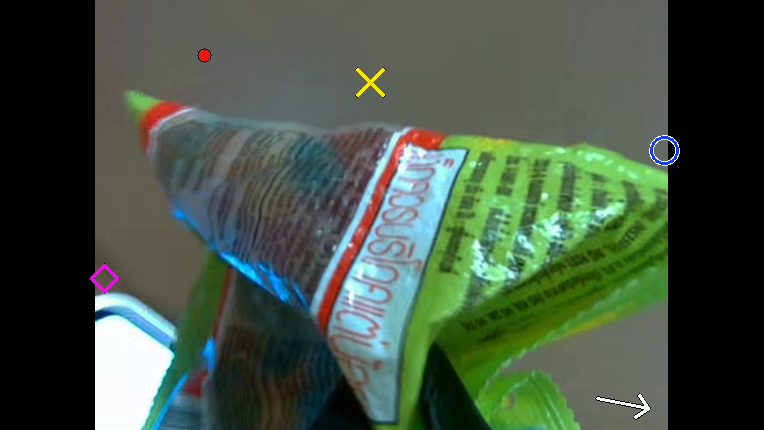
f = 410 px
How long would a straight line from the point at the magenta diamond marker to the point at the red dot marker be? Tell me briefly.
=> About 8.5 inches apart.
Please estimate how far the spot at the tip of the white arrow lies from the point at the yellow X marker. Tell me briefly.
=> 15.6 inches
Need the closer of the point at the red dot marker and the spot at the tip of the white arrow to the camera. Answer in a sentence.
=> The nearer one is the point at the red dot marker.
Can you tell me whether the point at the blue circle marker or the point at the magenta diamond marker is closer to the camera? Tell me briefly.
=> The point at the blue circle marker, I think.
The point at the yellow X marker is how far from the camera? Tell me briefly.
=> 9.0 inches or so.
